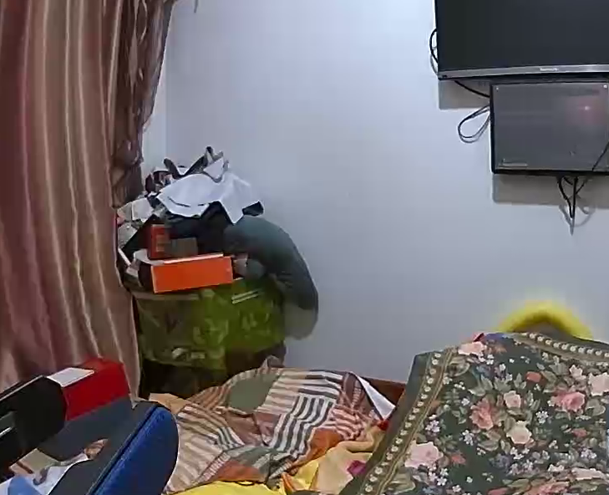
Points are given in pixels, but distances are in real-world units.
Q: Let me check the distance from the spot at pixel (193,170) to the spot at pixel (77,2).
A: 0.89 metres.
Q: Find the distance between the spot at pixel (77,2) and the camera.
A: 1.82 metres.
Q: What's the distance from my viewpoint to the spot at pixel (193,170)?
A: 1.99 metres.
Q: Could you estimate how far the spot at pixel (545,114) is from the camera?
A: 1.38 metres.
